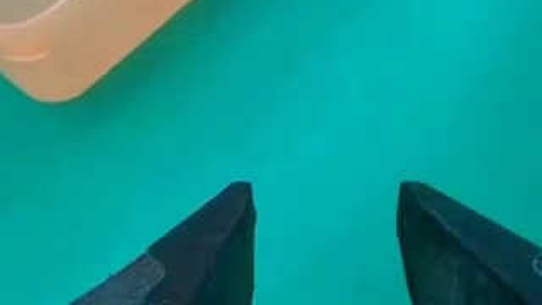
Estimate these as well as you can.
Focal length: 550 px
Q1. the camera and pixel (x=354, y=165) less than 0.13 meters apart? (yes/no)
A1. no

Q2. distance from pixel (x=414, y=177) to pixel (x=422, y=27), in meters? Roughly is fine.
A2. 0.09 meters

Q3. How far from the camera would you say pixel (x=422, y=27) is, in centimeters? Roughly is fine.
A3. 30 centimeters

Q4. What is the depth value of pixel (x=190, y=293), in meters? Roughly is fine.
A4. 0.07 meters

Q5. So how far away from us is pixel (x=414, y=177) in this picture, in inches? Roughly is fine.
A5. 10 inches

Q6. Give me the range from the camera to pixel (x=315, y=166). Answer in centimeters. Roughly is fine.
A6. 26 centimeters

